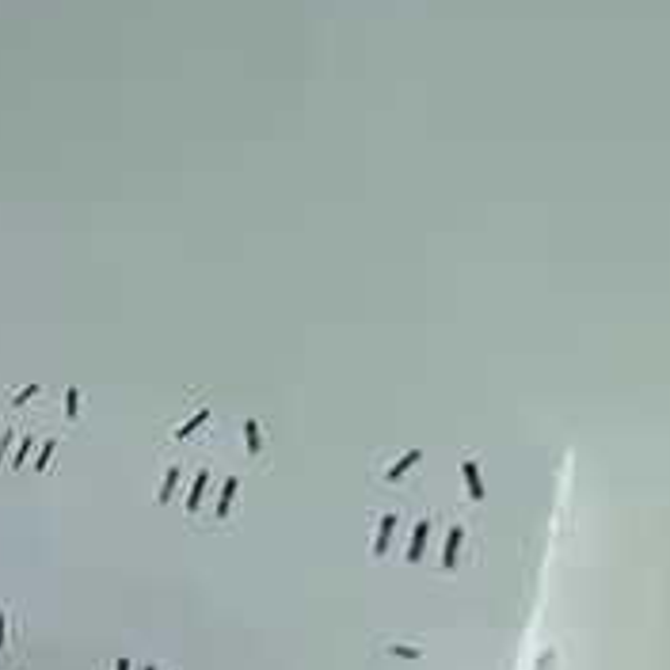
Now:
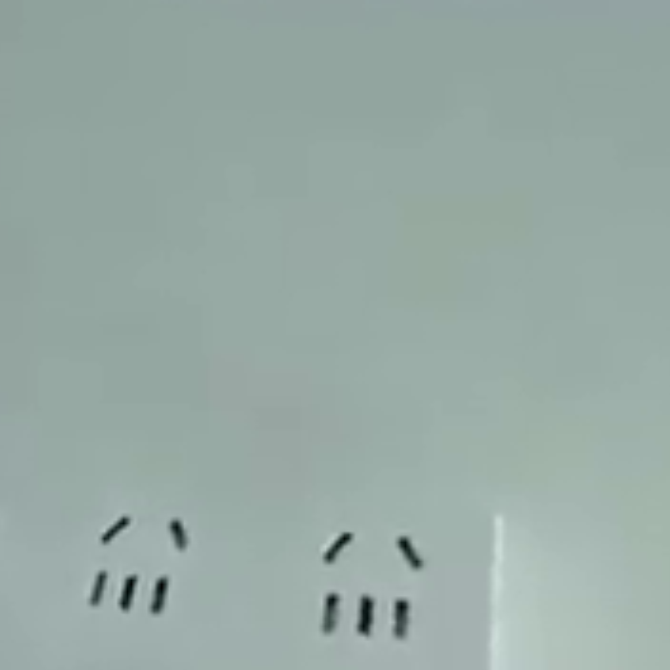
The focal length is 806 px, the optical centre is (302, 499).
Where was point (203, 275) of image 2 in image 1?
[289, 144]
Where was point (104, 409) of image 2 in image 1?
[189, 278]
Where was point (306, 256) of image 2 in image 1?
[393, 126]
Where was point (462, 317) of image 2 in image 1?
[548, 195]
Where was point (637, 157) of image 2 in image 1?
out of view
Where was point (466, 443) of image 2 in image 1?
[543, 325]
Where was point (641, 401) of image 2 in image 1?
out of view
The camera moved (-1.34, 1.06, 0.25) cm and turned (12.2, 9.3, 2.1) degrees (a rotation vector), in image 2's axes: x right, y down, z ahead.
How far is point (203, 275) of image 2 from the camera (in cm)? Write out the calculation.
Match in image 1: (289, 144)
Lens distortion: too large to triangulate
Depth ~ 21.5 cm
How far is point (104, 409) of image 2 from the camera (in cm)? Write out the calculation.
Match in image 1: (189, 278)
Lens distortion: too large to triangulate
Depth ~ 20.2 cm
